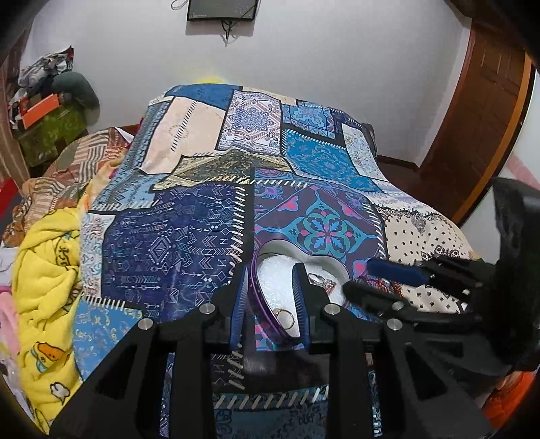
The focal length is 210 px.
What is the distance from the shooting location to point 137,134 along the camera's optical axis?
429 mm

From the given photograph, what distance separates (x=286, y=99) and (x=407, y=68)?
1352 millimetres

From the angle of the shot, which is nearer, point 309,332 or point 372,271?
point 309,332

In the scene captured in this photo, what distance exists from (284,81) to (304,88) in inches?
6.11

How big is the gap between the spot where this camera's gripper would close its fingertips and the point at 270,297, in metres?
0.059

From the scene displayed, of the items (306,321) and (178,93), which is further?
(178,93)

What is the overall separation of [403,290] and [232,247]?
24.6 centimetres

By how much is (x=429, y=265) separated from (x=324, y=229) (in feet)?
0.477

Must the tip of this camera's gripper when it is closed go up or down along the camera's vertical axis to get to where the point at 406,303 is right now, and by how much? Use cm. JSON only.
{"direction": "down", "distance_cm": 2.1}

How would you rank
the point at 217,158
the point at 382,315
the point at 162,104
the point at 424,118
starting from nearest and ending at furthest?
the point at 382,315 → the point at 217,158 → the point at 162,104 → the point at 424,118

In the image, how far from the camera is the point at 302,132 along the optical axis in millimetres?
599

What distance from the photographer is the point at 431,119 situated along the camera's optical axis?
1428 millimetres

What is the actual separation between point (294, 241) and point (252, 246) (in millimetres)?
52

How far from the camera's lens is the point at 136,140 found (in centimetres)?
41.6

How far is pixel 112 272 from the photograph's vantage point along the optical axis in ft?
0.666

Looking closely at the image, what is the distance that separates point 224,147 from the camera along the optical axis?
0.483 meters

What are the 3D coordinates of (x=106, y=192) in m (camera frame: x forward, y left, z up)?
(0.280, 0.290, 0.043)

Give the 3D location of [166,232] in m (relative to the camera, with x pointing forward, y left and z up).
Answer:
(0.222, 0.123, -0.017)

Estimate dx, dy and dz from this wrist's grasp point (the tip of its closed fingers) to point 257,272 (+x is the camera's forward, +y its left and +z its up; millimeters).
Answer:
(65, 13, -18)

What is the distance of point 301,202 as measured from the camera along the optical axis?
28.7 cm

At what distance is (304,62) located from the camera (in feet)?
3.521

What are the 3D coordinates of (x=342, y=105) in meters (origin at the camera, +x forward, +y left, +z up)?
(1.341, -0.541, 0.844)

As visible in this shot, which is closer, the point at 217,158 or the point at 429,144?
the point at 217,158

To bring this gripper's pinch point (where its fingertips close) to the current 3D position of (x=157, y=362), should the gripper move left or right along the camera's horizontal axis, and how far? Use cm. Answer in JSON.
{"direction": "left", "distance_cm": 3.9}

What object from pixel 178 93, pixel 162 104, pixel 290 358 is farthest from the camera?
pixel 178 93

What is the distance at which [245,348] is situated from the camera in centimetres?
15.5

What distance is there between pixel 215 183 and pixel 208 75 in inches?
47.17
